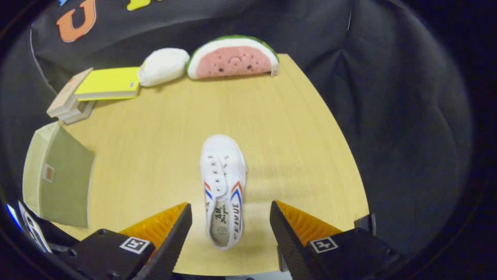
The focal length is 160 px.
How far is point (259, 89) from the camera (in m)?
0.440
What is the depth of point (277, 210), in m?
0.124
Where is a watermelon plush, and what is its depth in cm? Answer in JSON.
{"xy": [233, 58], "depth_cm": 41.7}
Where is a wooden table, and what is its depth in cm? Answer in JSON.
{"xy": [299, 154], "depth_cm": 30.6}
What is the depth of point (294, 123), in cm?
35.4
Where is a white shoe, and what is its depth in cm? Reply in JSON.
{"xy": [223, 190], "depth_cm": 23.2}
